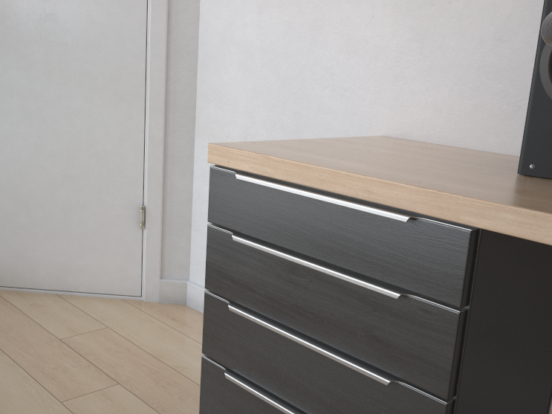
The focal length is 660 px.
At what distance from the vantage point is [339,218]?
115 cm

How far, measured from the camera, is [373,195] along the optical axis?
1090 mm

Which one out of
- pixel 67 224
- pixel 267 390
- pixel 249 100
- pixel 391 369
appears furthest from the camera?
pixel 67 224

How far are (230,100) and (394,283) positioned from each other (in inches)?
51.3

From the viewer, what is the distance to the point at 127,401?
1777 millimetres

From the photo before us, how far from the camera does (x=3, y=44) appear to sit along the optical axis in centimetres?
234

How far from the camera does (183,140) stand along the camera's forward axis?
2401mm

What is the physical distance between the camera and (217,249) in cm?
140

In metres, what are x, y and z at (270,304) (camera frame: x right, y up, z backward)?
(-0.01, -0.19, -1.30)

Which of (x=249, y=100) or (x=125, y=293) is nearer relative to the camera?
(x=249, y=100)

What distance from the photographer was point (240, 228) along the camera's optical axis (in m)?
1.34

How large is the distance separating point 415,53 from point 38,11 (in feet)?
4.51

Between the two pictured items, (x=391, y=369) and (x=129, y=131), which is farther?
(x=129, y=131)

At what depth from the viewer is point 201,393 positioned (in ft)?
4.92

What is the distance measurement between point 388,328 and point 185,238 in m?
1.48

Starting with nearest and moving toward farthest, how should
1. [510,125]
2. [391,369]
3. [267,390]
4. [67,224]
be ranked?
[391,369]
[267,390]
[510,125]
[67,224]

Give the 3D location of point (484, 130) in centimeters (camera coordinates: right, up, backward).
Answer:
(50, 18, -158)

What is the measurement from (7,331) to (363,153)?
1.43m

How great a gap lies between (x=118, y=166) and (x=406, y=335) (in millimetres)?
1611

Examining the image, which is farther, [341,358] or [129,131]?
[129,131]

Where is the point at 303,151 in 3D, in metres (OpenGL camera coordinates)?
(0.06, 0.11, -1.36)

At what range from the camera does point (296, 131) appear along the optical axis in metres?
2.03

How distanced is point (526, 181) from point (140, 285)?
1707 millimetres
